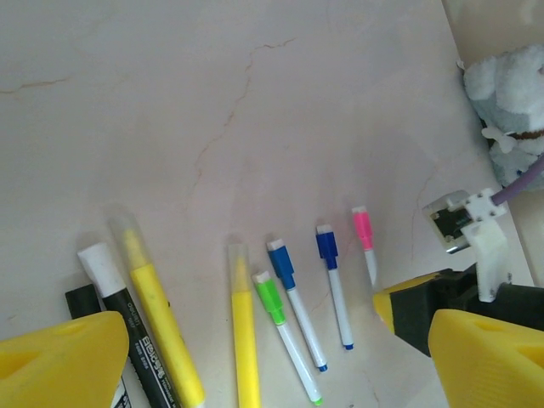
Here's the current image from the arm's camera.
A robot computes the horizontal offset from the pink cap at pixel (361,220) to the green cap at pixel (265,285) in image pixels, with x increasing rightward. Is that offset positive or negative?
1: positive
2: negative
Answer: 2
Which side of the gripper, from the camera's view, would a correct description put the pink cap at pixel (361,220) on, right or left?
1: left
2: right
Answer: 2
